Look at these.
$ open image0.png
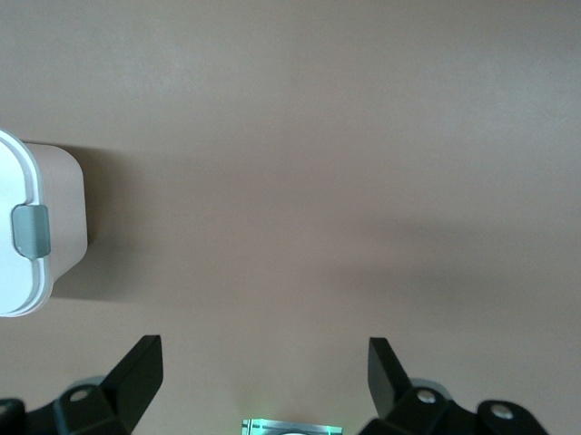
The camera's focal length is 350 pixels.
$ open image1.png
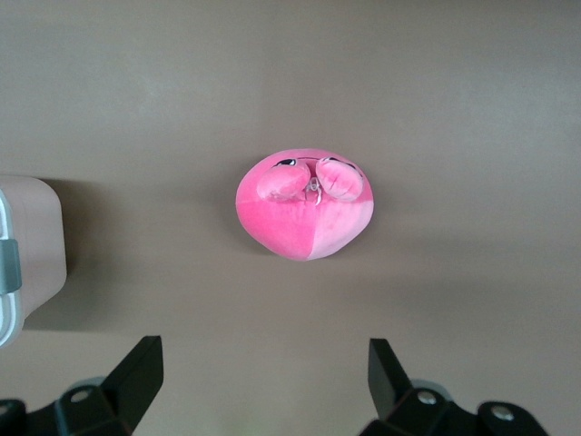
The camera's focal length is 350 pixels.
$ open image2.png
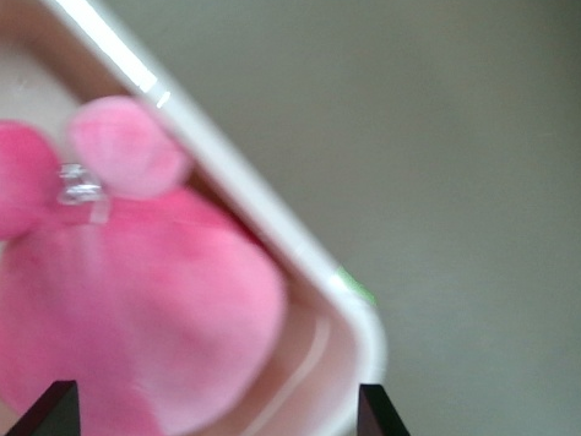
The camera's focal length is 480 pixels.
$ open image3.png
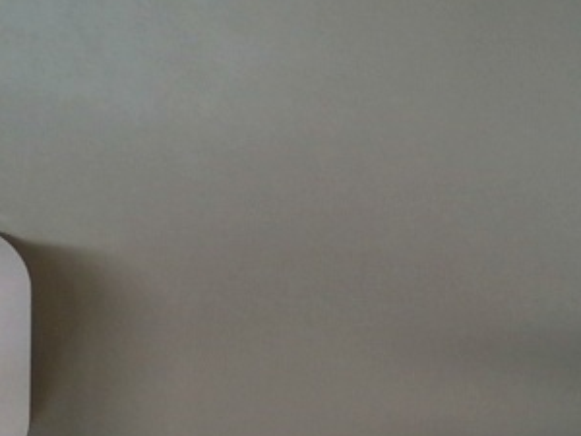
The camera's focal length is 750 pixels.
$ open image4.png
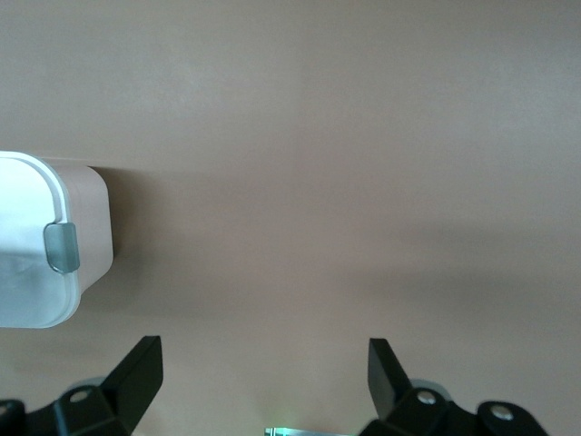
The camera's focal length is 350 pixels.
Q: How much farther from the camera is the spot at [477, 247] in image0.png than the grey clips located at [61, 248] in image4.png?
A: 13.7 centimetres
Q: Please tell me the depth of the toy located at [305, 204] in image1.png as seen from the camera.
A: Approx. 39.2 centimetres
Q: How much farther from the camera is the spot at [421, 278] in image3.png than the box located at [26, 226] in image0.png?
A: 14.8 centimetres
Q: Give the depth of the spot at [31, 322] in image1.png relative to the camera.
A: Approx. 59.1 centimetres
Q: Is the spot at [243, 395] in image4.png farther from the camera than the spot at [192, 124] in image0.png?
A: Yes
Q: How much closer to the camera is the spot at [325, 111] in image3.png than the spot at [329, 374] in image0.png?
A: 8.5 centimetres
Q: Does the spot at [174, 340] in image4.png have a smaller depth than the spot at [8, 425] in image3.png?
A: No
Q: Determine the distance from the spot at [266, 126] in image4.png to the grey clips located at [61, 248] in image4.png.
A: Approx. 32.8 centimetres
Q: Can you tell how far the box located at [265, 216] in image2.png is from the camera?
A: Approx. 26.3 centimetres
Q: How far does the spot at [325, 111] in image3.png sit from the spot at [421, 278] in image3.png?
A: Approx. 14.1 centimetres
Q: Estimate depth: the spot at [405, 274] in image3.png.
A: Approx. 56.1 centimetres
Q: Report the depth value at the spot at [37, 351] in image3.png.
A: Approx. 59.5 centimetres
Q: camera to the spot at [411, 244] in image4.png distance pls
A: Approx. 57.1 centimetres
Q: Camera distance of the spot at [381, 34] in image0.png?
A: Approx. 50.1 centimetres
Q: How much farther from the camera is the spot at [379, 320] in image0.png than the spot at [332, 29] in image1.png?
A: 11.5 centimetres
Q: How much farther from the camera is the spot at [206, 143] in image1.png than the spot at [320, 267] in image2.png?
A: 25.9 centimetres
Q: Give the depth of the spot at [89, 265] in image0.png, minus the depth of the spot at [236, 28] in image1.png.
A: 9.0 centimetres
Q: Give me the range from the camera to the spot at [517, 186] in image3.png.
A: Approx. 54.7 centimetres
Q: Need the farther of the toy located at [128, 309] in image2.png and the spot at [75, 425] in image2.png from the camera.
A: The toy located at [128, 309] in image2.png
